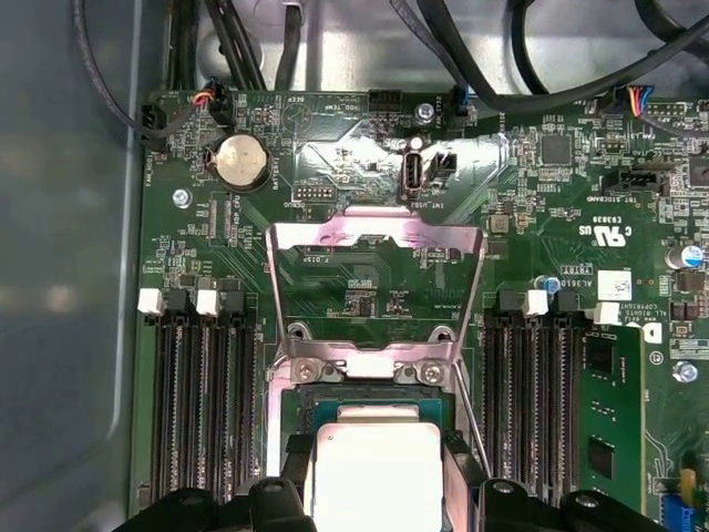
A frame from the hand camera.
Prompt: Please identify which of pixel 546,62 and pixel 600,390 is nearest the camera.
Response: Pixel 600,390.

Prompt: How far does the board at pixel 355,144 lie from the point of view of this shot?
Response: 17.2 cm.

Prompt: Pixel 470,390 and pixel 51,70: which of them is farther from the lens?
Response: Pixel 470,390.

Prompt: Work out how far pixel 691,462 is from the camera's viewpoint.
Response: 16.4 cm.

Prompt: How much distance separates the camera from pixel 142,422?
Response: 16.4 cm.

Prompt: Camera-to-pixel 694,248 range?
Response: 16.0 cm.

